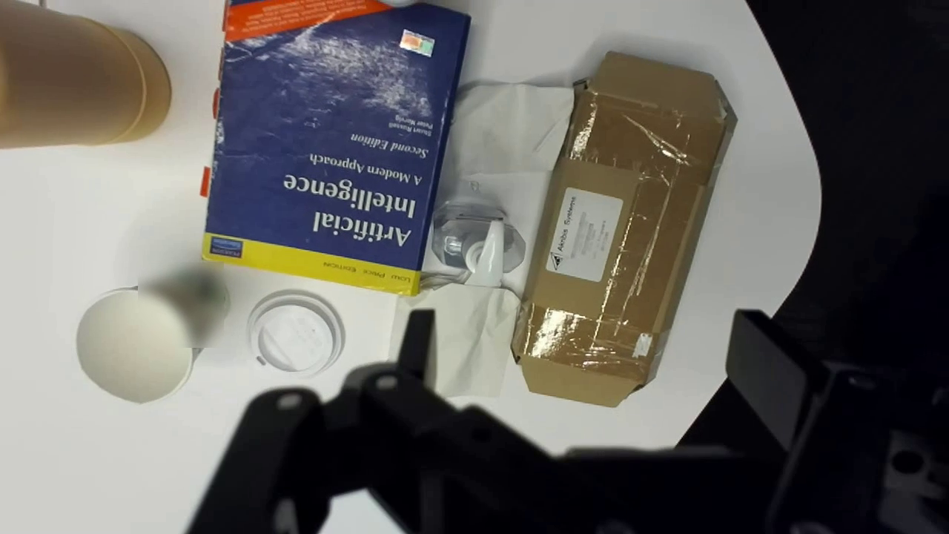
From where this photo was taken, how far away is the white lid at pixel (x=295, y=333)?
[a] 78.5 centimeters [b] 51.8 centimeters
[b] 51.8 centimeters
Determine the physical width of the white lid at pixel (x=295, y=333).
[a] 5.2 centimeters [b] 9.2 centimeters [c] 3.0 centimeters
[b] 9.2 centimeters
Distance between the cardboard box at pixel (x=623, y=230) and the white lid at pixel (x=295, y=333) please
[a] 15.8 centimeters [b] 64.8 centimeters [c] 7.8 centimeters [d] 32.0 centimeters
[d] 32.0 centimeters
